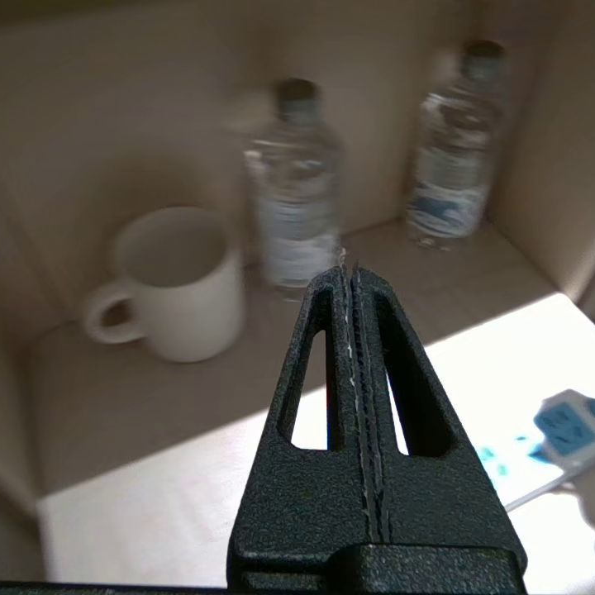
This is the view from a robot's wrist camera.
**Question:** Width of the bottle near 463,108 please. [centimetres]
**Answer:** roughly 7.0 centimetres

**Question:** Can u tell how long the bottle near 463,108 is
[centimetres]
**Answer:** roughly 18.6 centimetres

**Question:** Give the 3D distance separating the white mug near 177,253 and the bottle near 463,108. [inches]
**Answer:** roughly 10.3 inches

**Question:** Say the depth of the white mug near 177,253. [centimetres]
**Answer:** roughly 44.1 centimetres

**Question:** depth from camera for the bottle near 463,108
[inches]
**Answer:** roughly 17.0 inches

